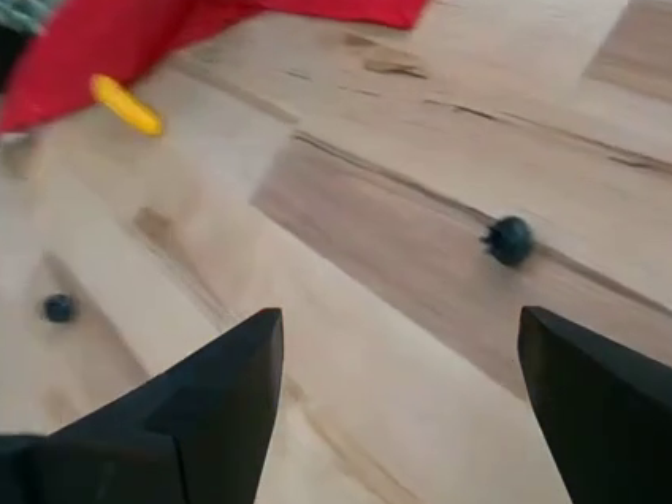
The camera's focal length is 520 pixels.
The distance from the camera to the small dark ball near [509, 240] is 6 inches.
